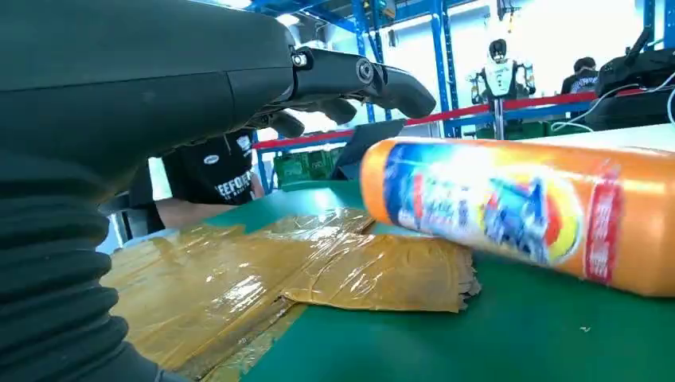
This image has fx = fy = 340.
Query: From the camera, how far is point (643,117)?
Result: 57.3 cm
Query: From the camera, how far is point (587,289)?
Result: 21.1 cm
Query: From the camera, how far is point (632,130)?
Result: 55.2 cm
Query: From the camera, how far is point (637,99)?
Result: 57.4 cm
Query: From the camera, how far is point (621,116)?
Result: 59.9 cm
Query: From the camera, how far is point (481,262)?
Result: 26.5 cm
